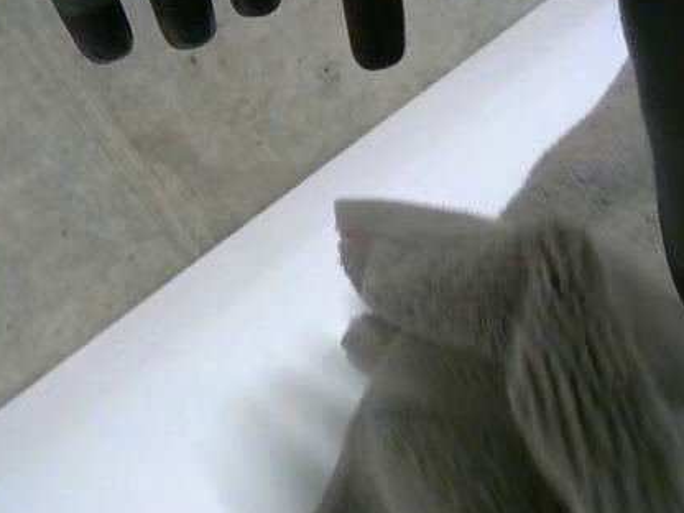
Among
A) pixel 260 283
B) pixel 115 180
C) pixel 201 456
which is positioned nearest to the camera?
pixel 201 456

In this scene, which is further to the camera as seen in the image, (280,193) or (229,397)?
(280,193)

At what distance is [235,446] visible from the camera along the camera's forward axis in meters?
0.336

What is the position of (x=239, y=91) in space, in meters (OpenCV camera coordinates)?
(-0.097, -0.158, 0.611)

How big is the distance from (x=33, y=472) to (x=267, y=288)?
0.188 m

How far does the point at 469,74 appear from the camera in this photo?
2.193 feet

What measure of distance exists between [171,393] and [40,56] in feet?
1.017

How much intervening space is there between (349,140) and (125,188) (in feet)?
0.743

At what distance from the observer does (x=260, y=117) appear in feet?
2.048

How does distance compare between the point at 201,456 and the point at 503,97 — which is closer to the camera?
the point at 201,456

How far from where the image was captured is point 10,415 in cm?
52.5

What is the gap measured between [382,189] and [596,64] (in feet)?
0.702

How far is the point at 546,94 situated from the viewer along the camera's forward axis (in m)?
0.526

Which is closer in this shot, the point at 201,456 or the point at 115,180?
the point at 201,456

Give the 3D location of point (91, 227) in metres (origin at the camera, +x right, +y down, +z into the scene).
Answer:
(-0.215, -0.025, 0.565)

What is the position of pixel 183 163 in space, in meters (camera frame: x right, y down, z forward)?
(-0.145, -0.086, 0.595)

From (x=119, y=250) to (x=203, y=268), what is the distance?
0.075 metres

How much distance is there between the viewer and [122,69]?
56.2 cm

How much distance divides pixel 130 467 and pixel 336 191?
28.9 cm

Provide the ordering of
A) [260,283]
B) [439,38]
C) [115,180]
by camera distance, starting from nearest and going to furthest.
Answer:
[260,283]
[115,180]
[439,38]

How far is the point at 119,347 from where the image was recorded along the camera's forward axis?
0.527 m

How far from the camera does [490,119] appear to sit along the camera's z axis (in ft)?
1.764

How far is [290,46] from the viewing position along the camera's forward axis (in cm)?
63.0
